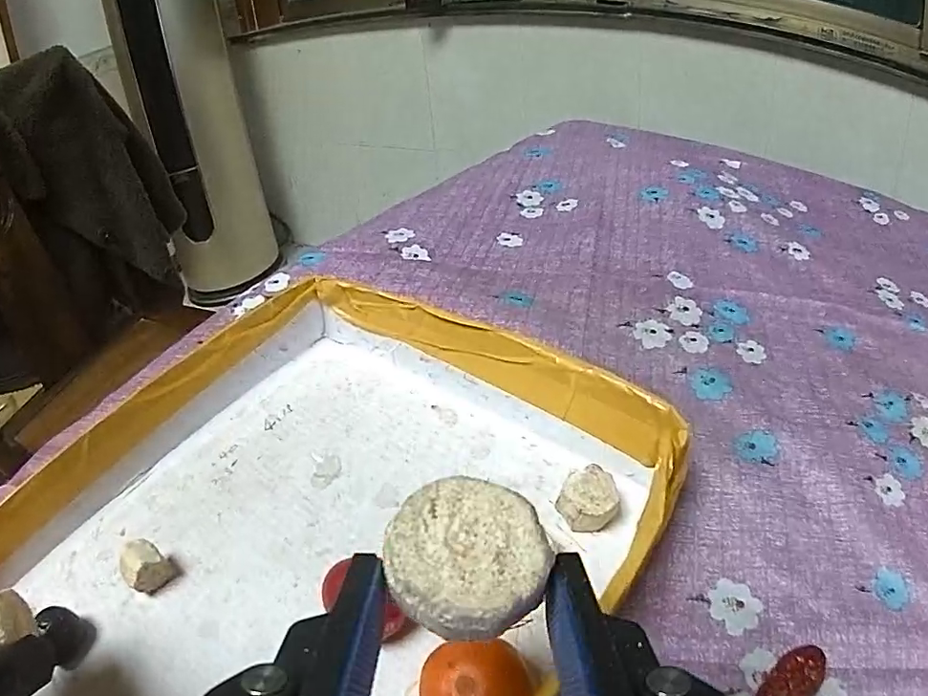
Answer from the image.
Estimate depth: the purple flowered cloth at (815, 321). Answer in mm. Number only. 312
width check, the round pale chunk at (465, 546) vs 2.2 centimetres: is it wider yep
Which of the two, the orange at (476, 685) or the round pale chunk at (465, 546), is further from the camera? orange
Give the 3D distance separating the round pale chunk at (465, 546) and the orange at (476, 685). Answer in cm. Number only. 7.2
